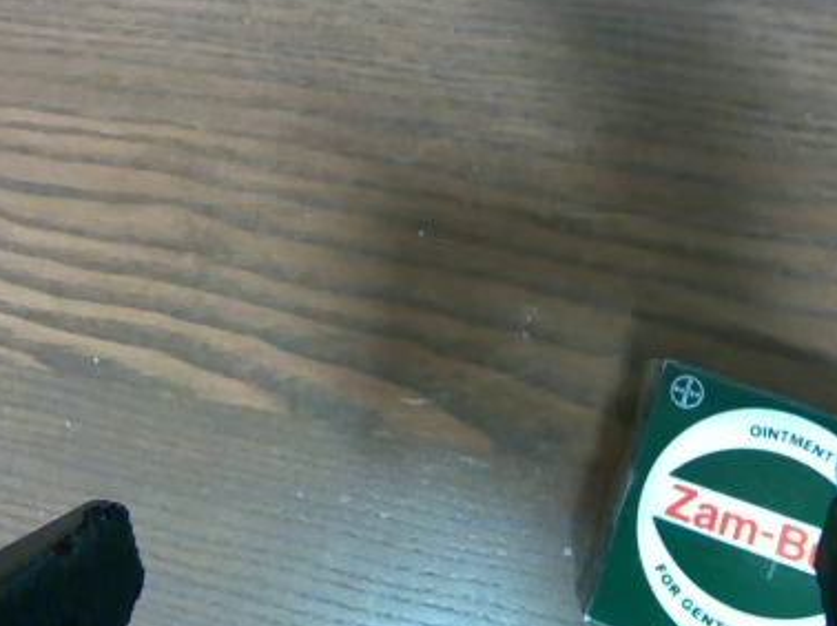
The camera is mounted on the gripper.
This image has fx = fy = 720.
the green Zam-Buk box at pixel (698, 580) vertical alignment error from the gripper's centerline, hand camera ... Down by 0.057 meters.
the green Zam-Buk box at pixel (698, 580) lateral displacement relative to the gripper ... Right by 0.054 meters.
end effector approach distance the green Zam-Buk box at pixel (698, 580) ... 0.043 meters.
